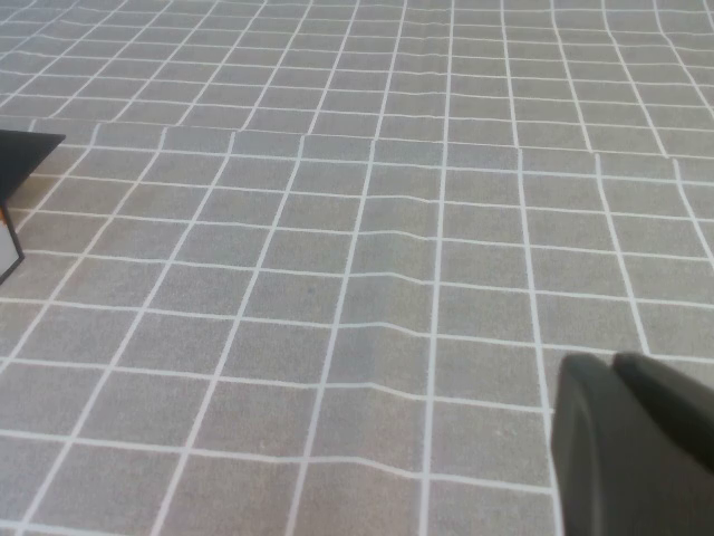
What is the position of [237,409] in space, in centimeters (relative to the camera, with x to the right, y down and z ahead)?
(-4.8, 5.8, 29.1)

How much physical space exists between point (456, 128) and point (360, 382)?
26.3 cm

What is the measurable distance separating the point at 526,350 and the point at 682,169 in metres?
0.22

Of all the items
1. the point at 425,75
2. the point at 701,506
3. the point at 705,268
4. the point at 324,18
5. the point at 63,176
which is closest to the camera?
the point at 701,506

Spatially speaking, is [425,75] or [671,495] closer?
[671,495]

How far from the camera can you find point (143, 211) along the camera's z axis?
408 millimetres

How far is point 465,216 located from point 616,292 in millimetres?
98

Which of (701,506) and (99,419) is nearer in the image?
(701,506)

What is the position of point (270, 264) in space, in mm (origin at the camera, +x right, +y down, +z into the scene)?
(-43, -6, 370)

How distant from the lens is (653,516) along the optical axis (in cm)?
6.8

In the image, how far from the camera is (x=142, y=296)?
347 mm

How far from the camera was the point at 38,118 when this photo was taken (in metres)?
0.50

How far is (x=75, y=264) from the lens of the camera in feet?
1.21

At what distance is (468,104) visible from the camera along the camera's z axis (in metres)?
0.53

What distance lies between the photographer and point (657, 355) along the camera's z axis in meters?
0.32

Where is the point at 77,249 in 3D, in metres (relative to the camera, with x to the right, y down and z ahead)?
(-0.151, -0.014, 0.377)

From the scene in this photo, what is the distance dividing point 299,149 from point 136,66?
206 millimetres

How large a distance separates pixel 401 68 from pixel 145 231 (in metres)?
0.30

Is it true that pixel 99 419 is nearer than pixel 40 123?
Yes

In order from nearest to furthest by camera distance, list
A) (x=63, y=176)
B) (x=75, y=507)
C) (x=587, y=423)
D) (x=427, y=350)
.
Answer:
(x=587, y=423) → (x=75, y=507) → (x=427, y=350) → (x=63, y=176)

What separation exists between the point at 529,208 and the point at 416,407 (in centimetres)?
17.9

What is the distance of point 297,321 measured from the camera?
33.5cm

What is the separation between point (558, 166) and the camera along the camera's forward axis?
458 millimetres
